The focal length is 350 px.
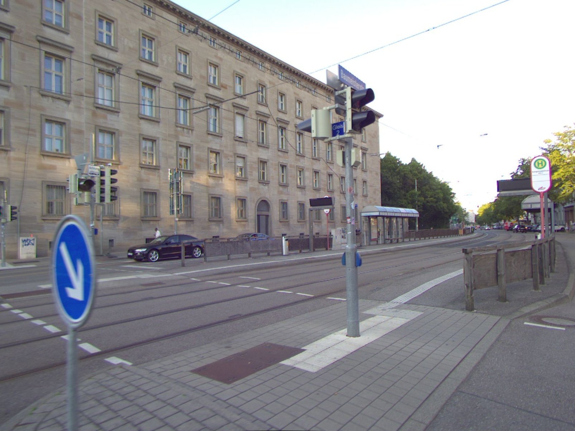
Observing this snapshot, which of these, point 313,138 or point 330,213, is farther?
point 330,213

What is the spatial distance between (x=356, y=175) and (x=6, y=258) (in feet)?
148

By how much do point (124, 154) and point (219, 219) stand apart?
1039 centimetres

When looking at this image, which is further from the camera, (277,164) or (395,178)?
(395,178)

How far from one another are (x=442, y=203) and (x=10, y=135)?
73.1 meters

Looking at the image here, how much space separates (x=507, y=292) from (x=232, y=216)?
29.9 meters

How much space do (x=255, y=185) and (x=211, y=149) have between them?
6367 millimetres

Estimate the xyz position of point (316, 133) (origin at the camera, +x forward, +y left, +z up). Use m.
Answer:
(4.89, -0.40, 1.09)

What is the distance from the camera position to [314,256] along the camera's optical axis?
55.8 feet

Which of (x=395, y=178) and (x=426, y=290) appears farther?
(x=395, y=178)

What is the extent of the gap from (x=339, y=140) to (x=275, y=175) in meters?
36.0

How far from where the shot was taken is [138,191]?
1102 inches

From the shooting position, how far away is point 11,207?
71.0 ft

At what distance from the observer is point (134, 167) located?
27.7 metres

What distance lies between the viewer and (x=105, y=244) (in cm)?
2239

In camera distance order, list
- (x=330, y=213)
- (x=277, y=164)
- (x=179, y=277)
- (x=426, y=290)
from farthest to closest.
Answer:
(x=330, y=213) → (x=277, y=164) → (x=179, y=277) → (x=426, y=290)

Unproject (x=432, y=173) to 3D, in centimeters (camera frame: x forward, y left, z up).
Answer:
(7683, -3128, 867)

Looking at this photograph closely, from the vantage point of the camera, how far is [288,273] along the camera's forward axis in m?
12.1

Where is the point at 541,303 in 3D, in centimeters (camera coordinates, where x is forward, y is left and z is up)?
(666, -473, -157)

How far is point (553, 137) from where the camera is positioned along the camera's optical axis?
4687cm

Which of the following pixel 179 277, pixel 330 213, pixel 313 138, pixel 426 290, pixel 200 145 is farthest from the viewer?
pixel 330 213

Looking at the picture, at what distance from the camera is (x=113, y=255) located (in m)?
22.4

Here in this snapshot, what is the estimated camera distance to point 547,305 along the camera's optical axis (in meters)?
6.66
